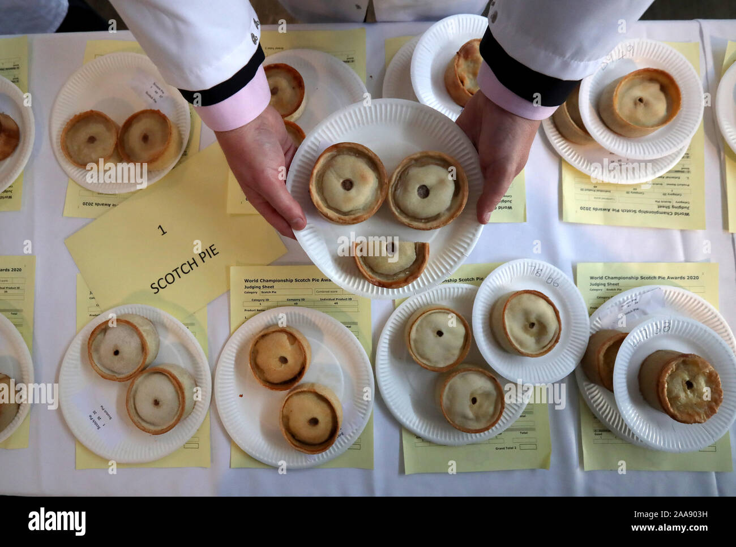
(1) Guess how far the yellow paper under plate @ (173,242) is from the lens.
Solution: 741 mm
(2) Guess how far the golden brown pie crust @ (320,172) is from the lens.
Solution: 616 mm
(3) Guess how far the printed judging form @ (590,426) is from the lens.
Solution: 720 mm
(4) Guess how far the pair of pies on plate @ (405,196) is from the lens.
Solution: 619 mm
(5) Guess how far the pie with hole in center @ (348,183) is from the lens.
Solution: 610 mm
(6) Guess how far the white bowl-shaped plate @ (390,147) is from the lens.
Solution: 635 mm
